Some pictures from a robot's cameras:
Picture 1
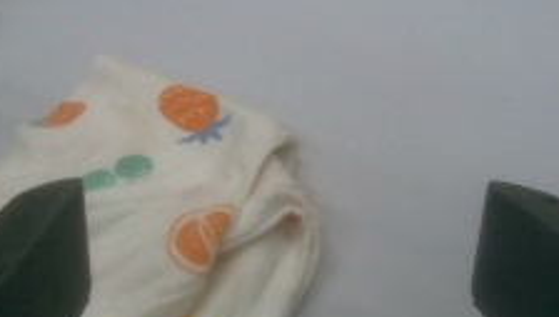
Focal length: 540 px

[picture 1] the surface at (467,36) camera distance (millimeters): 273
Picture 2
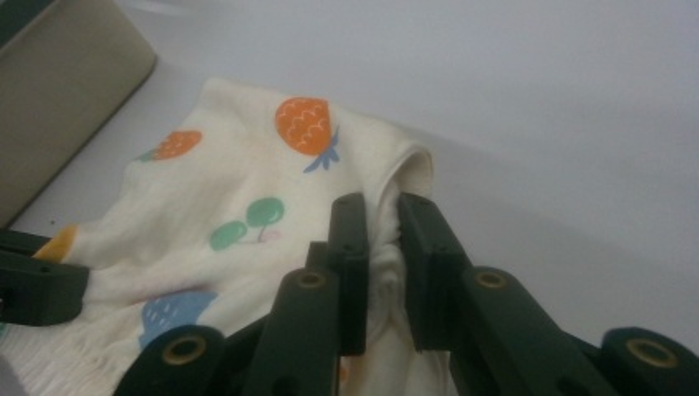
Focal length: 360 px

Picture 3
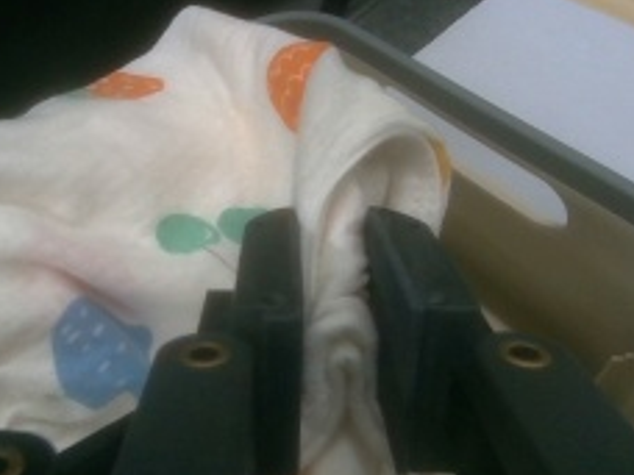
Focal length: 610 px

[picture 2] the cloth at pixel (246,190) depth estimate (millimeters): 127
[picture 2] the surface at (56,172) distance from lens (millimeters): 260
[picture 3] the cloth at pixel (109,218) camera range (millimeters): 118
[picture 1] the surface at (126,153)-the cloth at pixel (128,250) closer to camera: cloth at pixel (128,250)
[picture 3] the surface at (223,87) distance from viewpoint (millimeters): 157
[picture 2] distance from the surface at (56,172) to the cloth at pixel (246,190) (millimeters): 223
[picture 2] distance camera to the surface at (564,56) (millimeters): 172
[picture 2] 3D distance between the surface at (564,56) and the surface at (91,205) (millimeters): 289
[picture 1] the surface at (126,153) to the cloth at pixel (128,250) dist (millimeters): 62
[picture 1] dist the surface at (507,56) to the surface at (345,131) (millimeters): 86
